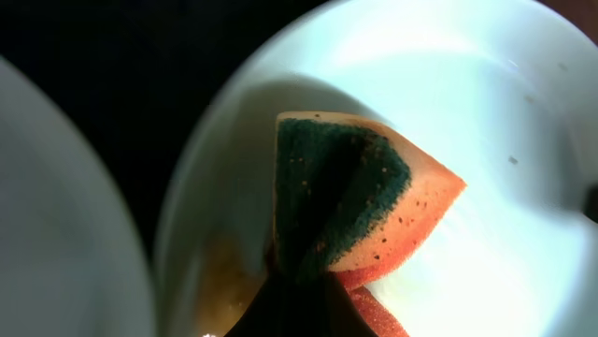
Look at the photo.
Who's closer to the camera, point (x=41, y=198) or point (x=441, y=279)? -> Point (x=41, y=198)
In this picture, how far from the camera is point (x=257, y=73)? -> About 10.0 cm
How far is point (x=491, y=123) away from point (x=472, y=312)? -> About 8.0 cm
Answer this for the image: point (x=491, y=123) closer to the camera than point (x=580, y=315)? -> Yes
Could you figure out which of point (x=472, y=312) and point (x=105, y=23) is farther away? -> Point (x=472, y=312)
